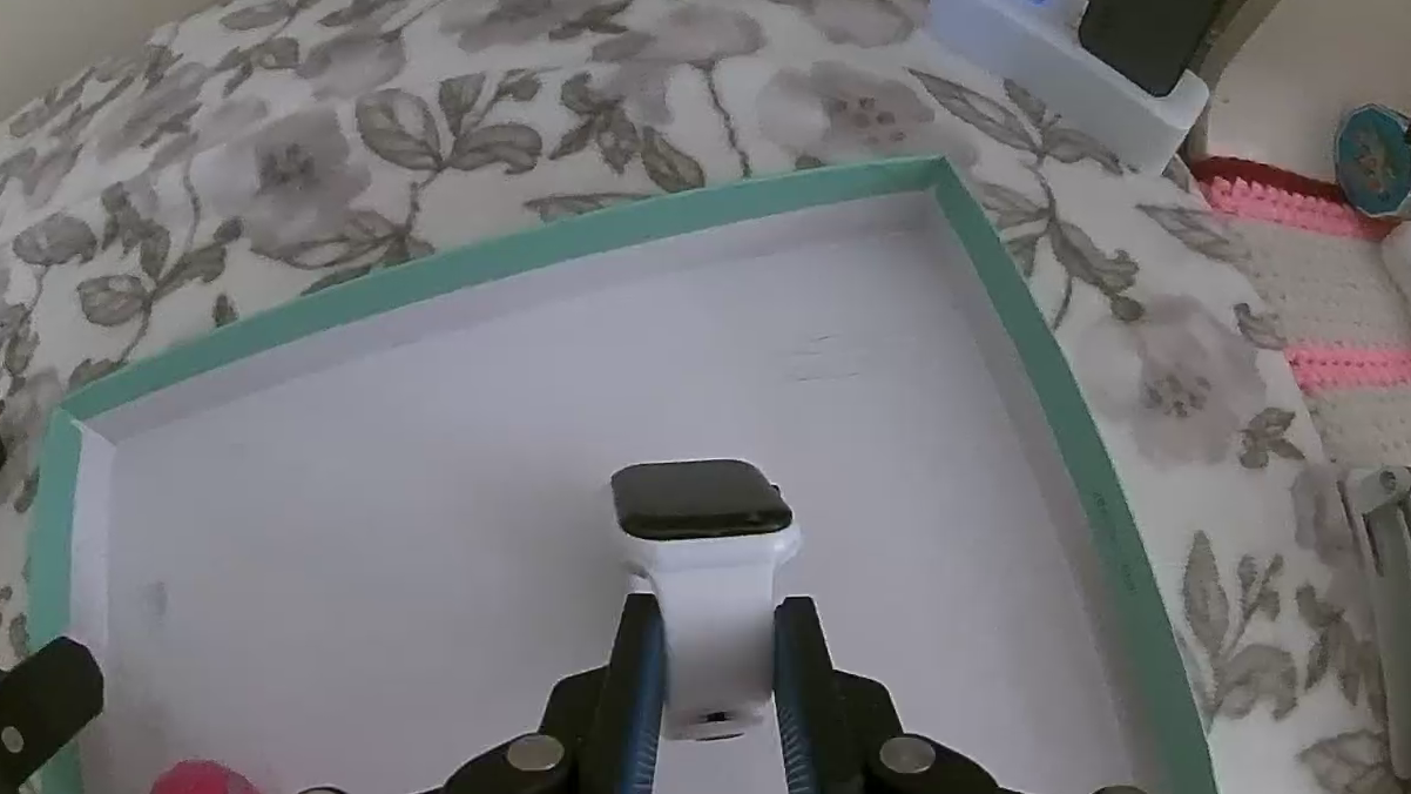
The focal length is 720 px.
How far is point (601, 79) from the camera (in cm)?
23.5
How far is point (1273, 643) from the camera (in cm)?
15.6
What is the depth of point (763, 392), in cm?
18.8
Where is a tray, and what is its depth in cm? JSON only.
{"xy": [346, 491], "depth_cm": 17.9}
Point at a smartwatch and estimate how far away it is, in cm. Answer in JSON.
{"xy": [706, 533], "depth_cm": 11.6}
